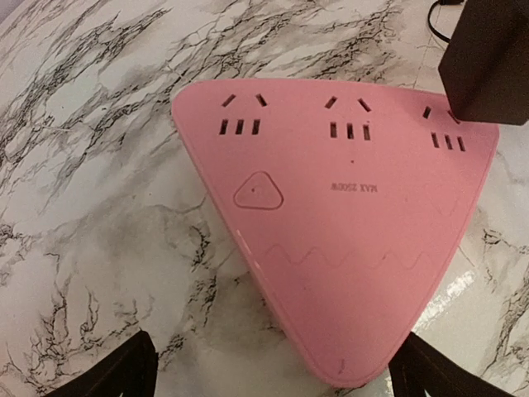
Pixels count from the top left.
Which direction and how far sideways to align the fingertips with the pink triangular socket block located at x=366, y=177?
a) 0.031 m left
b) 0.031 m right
b) 0.031 m right
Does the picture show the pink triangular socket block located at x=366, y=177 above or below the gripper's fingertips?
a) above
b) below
a) above
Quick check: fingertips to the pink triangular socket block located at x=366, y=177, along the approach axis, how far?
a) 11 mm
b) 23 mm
b) 23 mm
